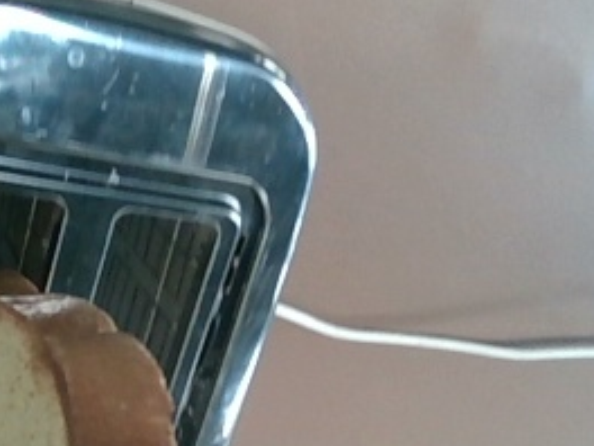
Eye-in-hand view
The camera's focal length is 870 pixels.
Would you say the bread at (57, 429) or point (439, 75) is farther from the camera? Answer in JSON. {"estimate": "point (439, 75)"}
Camera-to-point (552, 368) range? In cm, please. Answer in JSON. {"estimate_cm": 69.9}
Need depth of point (329, 1) from the camera. In cm, please. Answer in JSON. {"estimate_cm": 48.1}
In this picture, how far from the camera is point (520, 25)? In cm, please. Answer in JSON. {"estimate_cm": 55.4}
How much distance lies between point (439, 75) and the bread at (57, 429), point to point? In cm, please. Answer in JSON. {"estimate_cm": 43.4}
How do point (325, 149) and point (520, 266) compare, which is closer to the camera? Answer in JSON. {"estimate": "point (325, 149)"}
